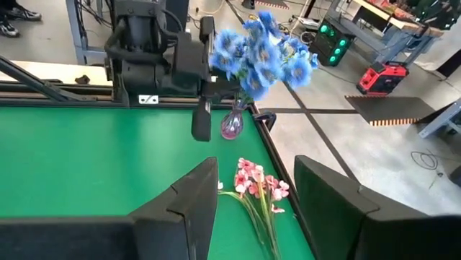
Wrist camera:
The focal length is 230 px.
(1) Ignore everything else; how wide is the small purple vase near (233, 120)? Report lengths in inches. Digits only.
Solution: 2.1
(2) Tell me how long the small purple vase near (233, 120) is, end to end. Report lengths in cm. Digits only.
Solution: 10.6
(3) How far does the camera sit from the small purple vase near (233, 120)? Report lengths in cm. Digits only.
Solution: 59.3
